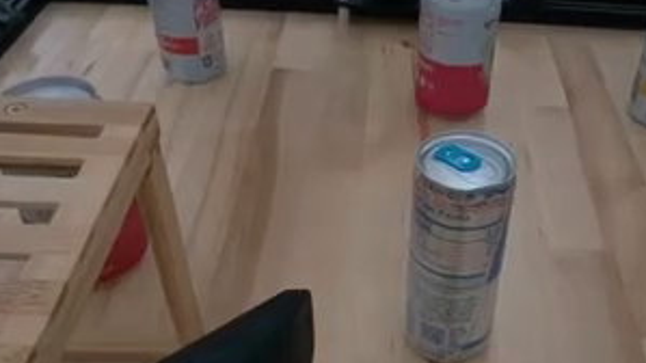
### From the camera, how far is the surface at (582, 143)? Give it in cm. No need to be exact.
approximately 59 cm

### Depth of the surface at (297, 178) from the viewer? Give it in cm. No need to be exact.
approximately 56 cm

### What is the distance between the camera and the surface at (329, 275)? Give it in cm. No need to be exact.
approximately 48 cm

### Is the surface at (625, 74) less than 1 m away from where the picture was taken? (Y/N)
Y

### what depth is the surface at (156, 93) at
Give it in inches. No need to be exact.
approximately 26 in

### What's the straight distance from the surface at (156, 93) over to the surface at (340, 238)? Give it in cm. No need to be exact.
approximately 25 cm

